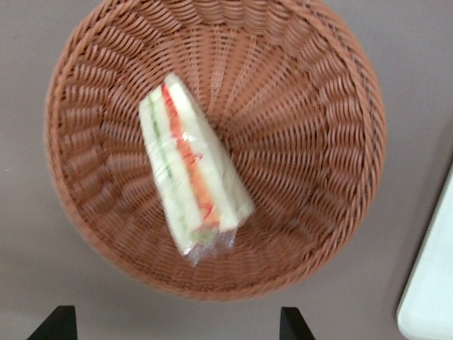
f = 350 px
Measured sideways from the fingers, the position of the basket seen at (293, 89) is 91mm right.
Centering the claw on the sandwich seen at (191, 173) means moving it 1mm right and 56mm up.
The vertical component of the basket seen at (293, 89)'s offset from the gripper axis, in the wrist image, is 126mm up.
